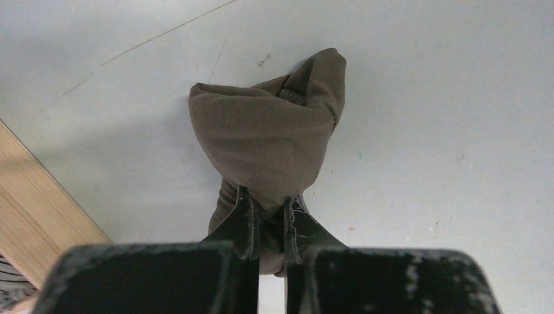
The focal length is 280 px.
Which side of the fingers is the brown fabric at (264, 124) on, and how far over? Tell me briefly. Estimate: 0.4 cm to the left.
